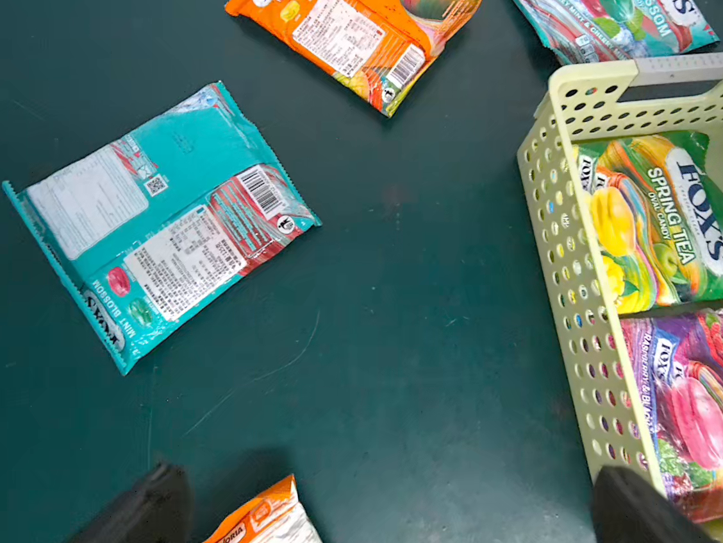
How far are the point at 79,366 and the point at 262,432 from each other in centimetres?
12.3

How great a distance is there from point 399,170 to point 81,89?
0.806ft

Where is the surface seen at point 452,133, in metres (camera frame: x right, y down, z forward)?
(0.074, -0.103, 0.333)

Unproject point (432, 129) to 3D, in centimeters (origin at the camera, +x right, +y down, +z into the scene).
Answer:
(5.7, -10.5, 33.3)

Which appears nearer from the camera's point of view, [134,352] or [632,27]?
[134,352]

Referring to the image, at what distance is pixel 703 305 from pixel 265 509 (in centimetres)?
32.7

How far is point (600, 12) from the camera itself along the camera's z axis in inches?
13.45

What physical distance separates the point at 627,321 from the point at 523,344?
70 millimetres

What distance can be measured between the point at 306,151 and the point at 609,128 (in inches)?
9.17

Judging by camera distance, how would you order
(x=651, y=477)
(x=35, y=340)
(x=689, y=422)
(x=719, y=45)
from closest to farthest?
(x=651, y=477), (x=689, y=422), (x=35, y=340), (x=719, y=45)

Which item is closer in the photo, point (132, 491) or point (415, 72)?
point (132, 491)

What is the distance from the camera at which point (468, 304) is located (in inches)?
11.99

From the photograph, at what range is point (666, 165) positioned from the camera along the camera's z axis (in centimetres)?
31.1

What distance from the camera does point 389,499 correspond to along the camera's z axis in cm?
27.9

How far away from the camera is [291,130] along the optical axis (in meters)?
0.331

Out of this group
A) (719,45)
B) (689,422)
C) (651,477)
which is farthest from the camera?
(719,45)

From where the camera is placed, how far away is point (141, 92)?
0.334m

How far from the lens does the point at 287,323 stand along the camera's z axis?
300mm

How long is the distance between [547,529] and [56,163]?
1.338 ft

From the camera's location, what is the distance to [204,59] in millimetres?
342

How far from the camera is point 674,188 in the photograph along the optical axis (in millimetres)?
306

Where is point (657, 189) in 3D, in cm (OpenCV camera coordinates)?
(22.4, -5.8, 30.6)
